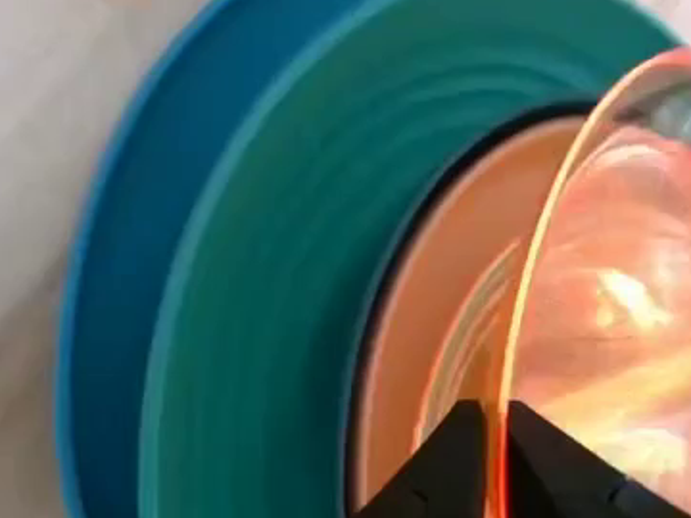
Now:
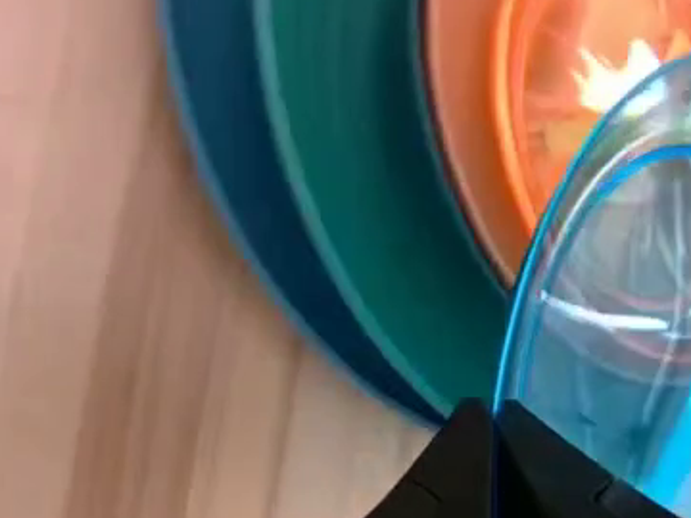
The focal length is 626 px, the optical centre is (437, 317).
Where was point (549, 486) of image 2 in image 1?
on the gripper
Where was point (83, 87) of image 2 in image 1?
out of view
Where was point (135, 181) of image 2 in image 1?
out of view
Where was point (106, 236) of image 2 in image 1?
out of view
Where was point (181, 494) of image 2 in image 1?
out of view
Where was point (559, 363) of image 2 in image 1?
out of view
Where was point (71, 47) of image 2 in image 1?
out of view
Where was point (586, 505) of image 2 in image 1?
on the gripper
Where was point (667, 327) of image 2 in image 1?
out of view
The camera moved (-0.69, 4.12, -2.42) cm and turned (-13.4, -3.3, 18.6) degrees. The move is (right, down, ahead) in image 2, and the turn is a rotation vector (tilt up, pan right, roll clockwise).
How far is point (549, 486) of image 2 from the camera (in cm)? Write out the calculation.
Same point in image 1: it moves with the camera, so can't triangulate
Depth by eye ≈ 7.4 cm
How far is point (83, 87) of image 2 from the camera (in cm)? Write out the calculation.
Same point in image 1: out of view, so can't triangulate
Depth by eye ≈ 15.2 cm
